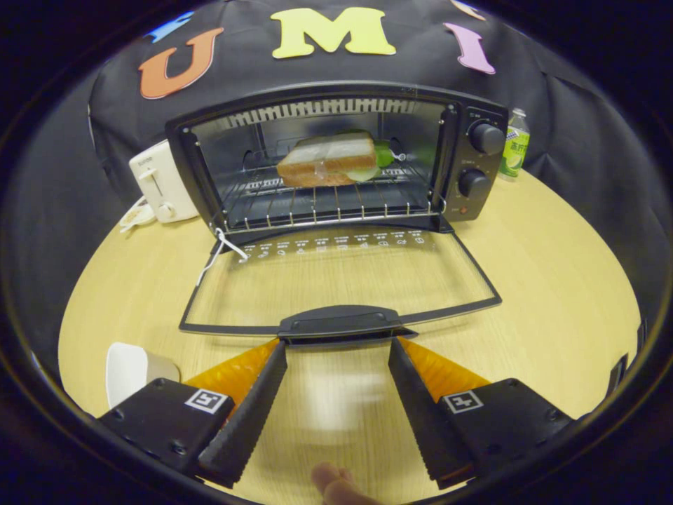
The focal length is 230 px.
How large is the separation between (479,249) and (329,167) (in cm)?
20.1

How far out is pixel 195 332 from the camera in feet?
0.495

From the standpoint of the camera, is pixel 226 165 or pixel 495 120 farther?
pixel 226 165

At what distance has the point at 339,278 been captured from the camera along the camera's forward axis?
0.224m

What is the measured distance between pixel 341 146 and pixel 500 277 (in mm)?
244

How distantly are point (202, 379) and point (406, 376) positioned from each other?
10.6 centimetres

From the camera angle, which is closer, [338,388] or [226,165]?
[338,388]

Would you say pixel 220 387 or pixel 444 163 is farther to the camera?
pixel 444 163

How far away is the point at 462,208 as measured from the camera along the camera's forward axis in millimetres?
224

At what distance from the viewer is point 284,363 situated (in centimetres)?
13.0

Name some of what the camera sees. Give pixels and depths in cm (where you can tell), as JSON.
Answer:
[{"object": "toasted sandwich", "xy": [327, 160], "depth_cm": 20.7}, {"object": "black toaster oven", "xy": [477, 161], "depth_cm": 17.6}, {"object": "black door handle", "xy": [341, 322]}]

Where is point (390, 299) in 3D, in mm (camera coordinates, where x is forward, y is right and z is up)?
(201, 49, -49)

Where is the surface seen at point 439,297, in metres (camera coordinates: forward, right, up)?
(0.196, 0.098, -0.049)

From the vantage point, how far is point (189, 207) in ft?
0.960

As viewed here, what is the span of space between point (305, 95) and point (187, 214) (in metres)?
0.284

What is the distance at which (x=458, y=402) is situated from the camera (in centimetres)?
5.6

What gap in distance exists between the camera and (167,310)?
0.632 ft

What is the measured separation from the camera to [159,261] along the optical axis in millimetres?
256
